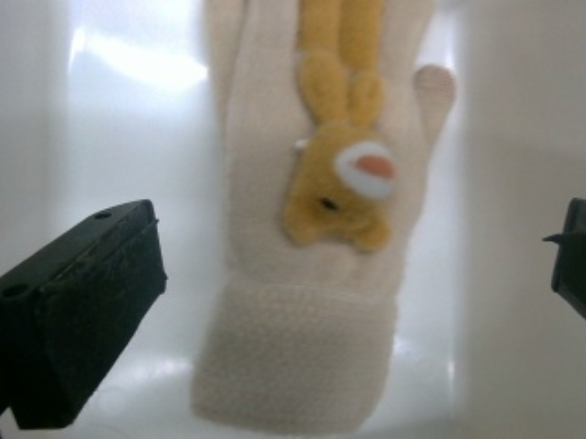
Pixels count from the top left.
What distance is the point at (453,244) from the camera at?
Close to 19.4 cm.
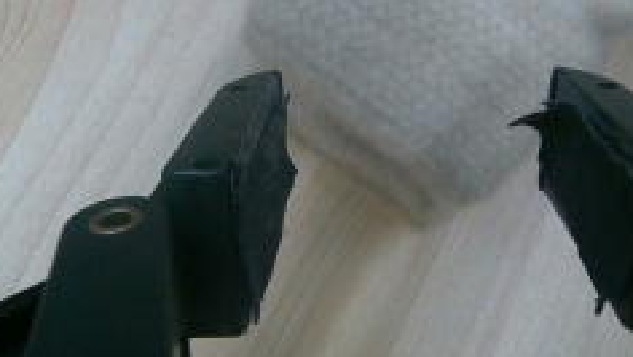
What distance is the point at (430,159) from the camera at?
Close to 16.2 cm.
